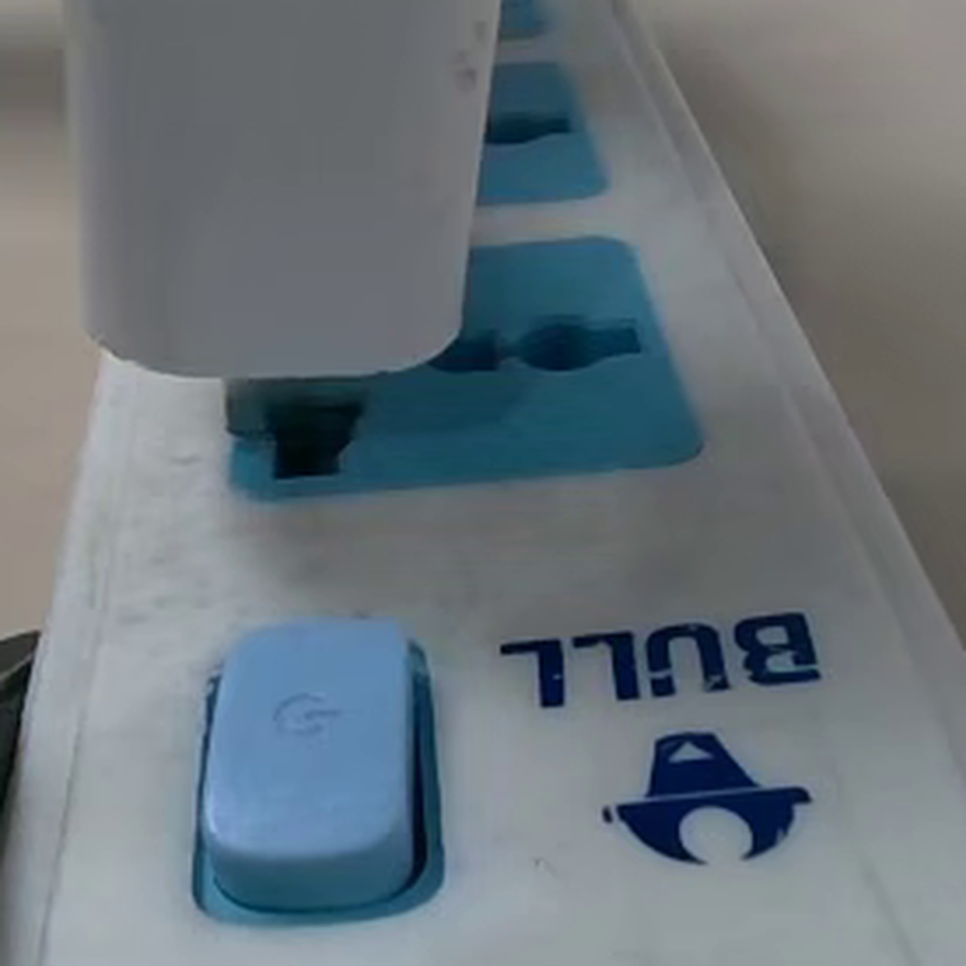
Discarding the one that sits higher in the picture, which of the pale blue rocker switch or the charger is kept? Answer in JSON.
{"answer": "the pale blue rocker switch"}

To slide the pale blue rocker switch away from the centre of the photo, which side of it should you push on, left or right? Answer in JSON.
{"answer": "right"}

